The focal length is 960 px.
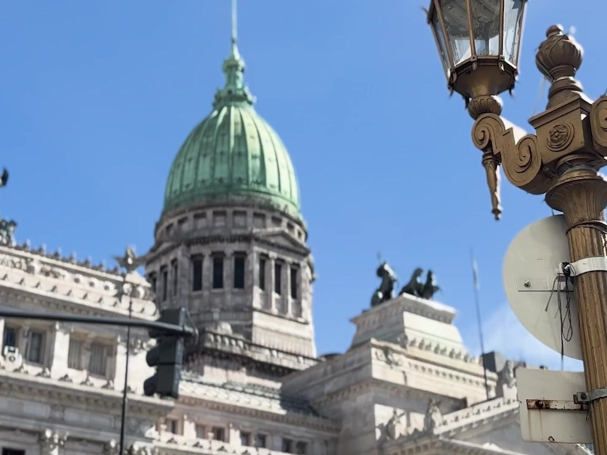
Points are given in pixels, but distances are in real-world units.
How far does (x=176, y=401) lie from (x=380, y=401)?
13995 millimetres

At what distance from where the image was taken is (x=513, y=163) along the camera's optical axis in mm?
9476

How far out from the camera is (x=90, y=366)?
166ft

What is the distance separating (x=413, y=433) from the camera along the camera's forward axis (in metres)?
58.2

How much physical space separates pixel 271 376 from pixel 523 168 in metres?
65.2

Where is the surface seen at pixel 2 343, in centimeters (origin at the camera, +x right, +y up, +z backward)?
(-1480, -571, -4792)

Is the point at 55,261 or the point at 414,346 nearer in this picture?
the point at 55,261

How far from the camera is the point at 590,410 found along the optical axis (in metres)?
8.22

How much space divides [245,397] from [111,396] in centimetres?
1392

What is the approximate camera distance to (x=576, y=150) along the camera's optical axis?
891cm

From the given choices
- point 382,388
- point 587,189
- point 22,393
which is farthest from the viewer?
point 382,388

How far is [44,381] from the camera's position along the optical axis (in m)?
46.3

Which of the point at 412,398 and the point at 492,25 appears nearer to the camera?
the point at 492,25

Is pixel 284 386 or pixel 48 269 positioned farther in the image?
pixel 284 386

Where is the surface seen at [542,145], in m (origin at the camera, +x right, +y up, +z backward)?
(2.32, 0.80, -9.23)

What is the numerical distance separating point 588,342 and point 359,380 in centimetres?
5460

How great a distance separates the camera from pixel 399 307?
71.0 m

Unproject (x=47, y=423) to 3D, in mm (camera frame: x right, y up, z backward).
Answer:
(-12163, -9330, -46435)

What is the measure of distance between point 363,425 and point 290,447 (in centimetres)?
484

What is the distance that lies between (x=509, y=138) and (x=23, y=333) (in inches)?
1688

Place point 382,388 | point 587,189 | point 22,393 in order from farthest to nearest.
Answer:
point 382,388
point 22,393
point 587,189

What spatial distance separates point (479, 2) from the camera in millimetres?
10091

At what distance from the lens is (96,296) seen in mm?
51542
